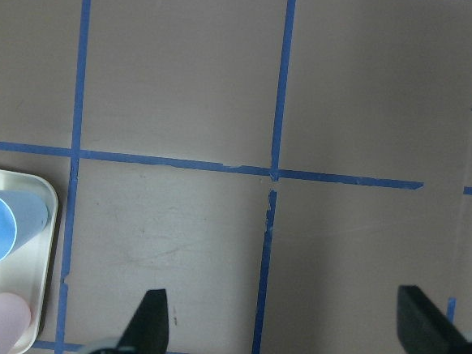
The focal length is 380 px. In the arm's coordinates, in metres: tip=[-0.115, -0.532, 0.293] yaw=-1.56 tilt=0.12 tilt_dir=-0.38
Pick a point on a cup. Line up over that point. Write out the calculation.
Cup: pixel (17, 211)
Going straight down, the gripper lands at: (252, 206)
Offset right in the picture ≈ -0.239 m
Offset up in the picture ≈ 0.011 m
Picture right, in the arm's axes = (cos(yaw), sin(yaw)) = (cos(-1.56), sin(-1.56)) = (0.011, -1.000)
Picture up, in the arm's axes = (-sin(yaw), cos(yaw)) = (1.000, 0.011)
Move = offset right * picture right + offset up * picture up = -0.239 * (0.011, -1.000) + 0.011 * (1.000, 0.011) = (0.008, 0.239) m
Goal = tip + move = (-0.115, -0.532) + (0.008, 0.239) = (-0.107, -0.293) m
Distance to move = sqrt(0.008^2 + 0.239^2) = 0.239 m
Lined up already (within 0.02 m)? 0.239 >= 0.02, so no
